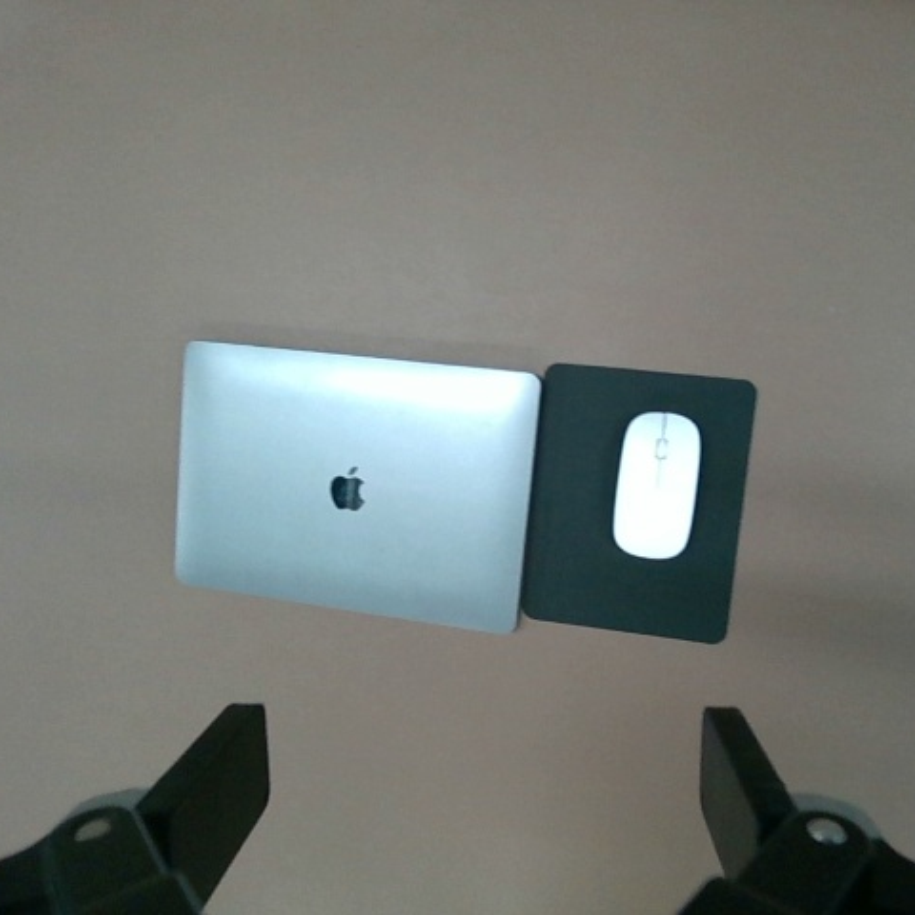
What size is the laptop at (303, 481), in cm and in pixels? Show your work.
Physical size ≈ 30.3 cm
Edge pixels: (179, 469), (526, 504)
Size in the image = sqrt((526 - 179)^2 + (504 - 469)^2) = 349 px
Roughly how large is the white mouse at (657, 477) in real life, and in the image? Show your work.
Physical size ≈ 11.2 cm
Edge pixels: (647, 556), (667, 413)
Size in the image = sqrt((667 - 647)^2 + (556 - 413)^2) = 144 px
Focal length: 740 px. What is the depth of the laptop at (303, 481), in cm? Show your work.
Depth = focal length * physical size / size in the image = 740 * 30.3 / 349 = 64.2 cm
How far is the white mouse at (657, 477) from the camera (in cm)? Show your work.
Depth = focal length * physical size / size in the image = 740 * 11.2 / 144 = 57.6 cm
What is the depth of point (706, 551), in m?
0.580
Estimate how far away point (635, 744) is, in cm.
60.4
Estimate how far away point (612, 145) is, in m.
0.564
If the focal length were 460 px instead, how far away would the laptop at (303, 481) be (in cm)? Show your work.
Depth = focal length * physical size / size in the image = 460 * 30.3 / 349 = 39.9 cm
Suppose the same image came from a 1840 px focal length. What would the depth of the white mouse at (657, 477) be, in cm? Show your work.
Depth = focal length * physical size / size in the image = 1840 * 11.2 / 144 = 143.1 cm
